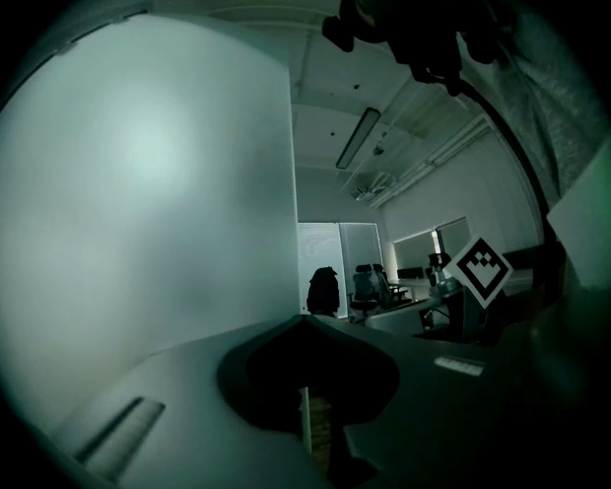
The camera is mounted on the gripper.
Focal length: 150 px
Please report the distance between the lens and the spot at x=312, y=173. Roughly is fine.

372 centimeters

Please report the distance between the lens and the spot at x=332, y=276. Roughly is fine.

191 centimeters

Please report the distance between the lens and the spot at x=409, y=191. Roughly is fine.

298 centimeters

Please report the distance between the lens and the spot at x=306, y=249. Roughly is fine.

326 centimeters

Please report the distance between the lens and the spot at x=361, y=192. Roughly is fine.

346 centimeters

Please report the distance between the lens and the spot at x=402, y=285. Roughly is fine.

240 centimeters

